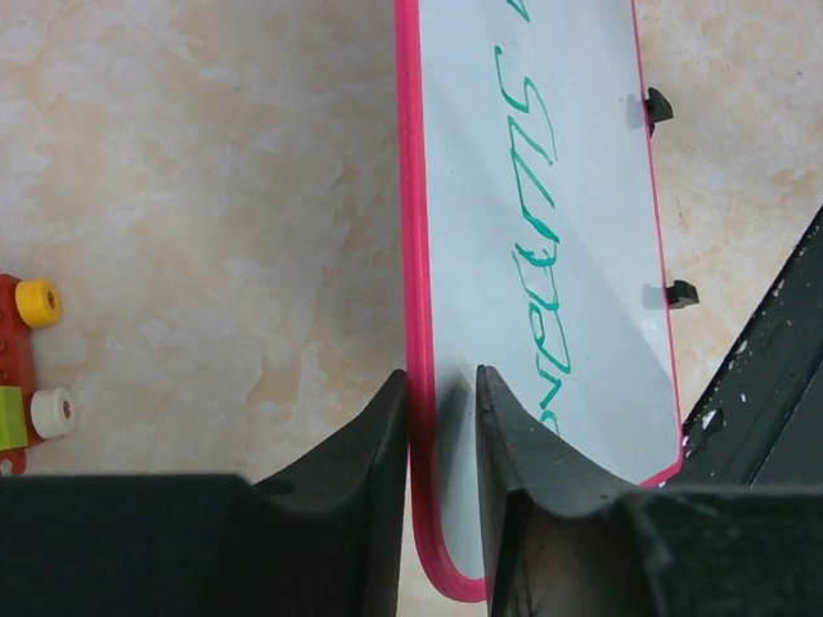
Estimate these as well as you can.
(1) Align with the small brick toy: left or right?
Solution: Left
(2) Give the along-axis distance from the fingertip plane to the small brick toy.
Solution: 54 mm
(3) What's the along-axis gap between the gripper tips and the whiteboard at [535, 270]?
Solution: 60 mm
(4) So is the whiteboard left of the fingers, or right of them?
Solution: Right
